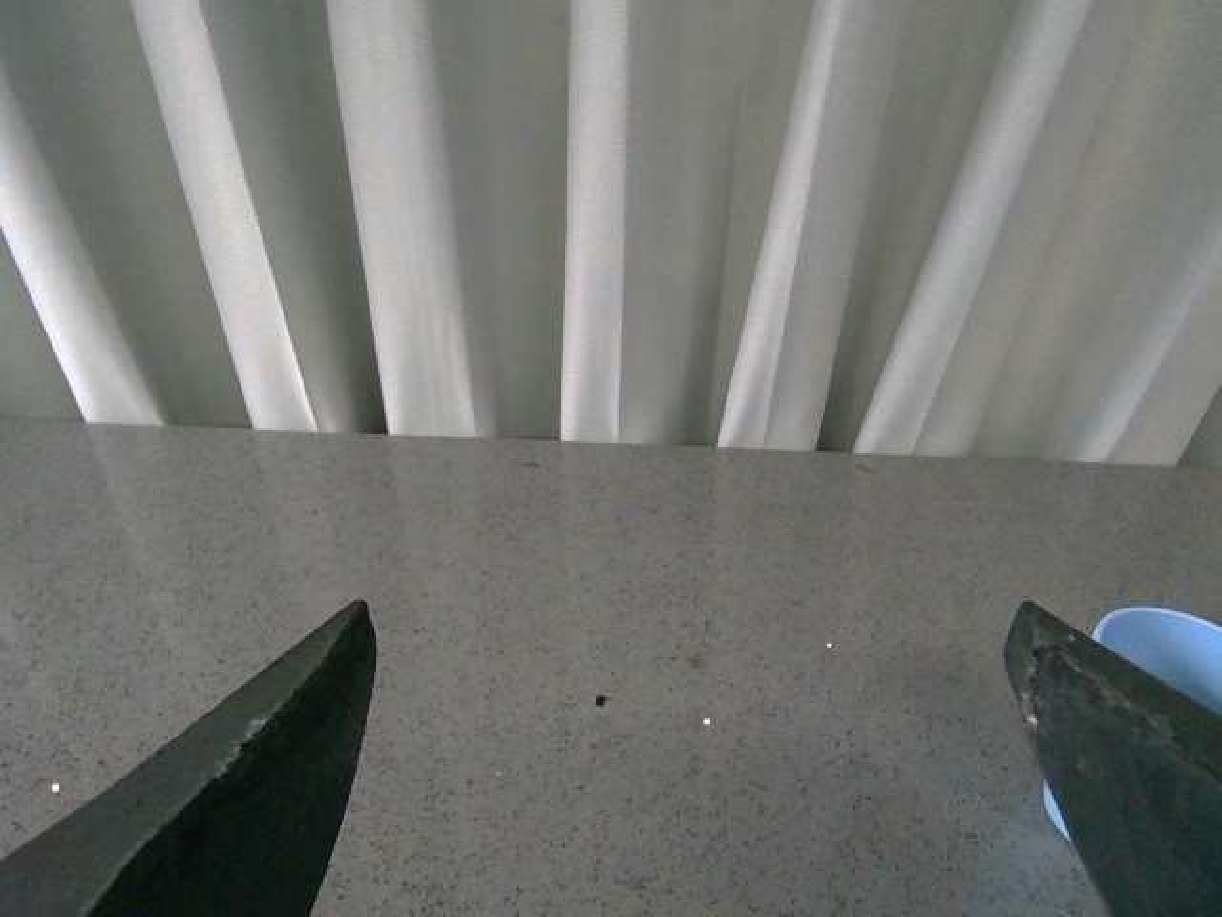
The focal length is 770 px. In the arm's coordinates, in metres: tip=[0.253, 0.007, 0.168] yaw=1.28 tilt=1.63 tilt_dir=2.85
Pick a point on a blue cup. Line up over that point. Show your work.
Blue cup: pixel (1173, 644)
Going straight down, the gripper lands: below the picture
Error right in the picture ≈ 0.254 m
Error up in the picture ≈ 0.193 m
Picture right, in the arm's axes = (cos(yaw), sin(yaw)) = (cos(1.28), sin(1.28)) = (0.287, 0.958)
Picture up, in the arm's axes = (-sin(yaw), cos(yaw)) = (-0.958, 0.287)
Move = error right × picture right + error up × picture up = 0.254 × (0.287, 0.958) + 0.193 × (-0.958, 0.287) = (-0.112, 0.299) m
Goal = tip + move = (0.253, 0.007) + (-0.112, 0.299) = (0.141, 0.306) m
Length of the move = √((-0.112)² + 0.299²) = 0.319 m
Lined up before the move (within 0.02 m)? 0.319 ≥ 0.02, so no
